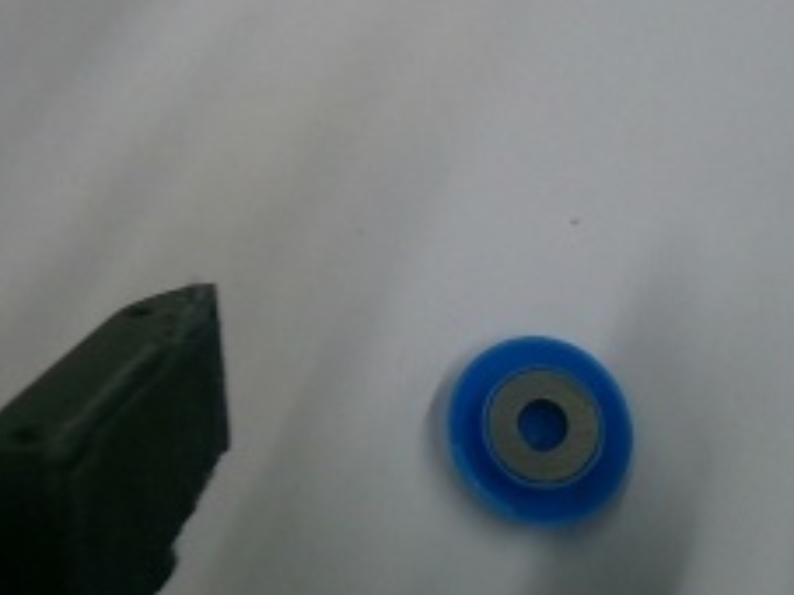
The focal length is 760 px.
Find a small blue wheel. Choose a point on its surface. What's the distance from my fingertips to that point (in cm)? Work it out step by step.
Where the fingertips would meet: pixel (530, 327), depth ≈ 11.4 cm
Small blue wheel: pixel (540, 411), depth ≈ 12.1 cm
Forward = object depth - fingertip depth = 12.1 - 11.4 = 0.7 cm
Right of the fingertips ≈ 0.2 cm
Down from the fingertips ≈ 1.4 cm
Distance = √(forward² + right² + down²) = √(0.7² + 0.2² + 1.4²) = 1.6 cm
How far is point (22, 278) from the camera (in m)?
0.127
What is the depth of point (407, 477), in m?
0.121
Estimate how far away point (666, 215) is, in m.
0.147
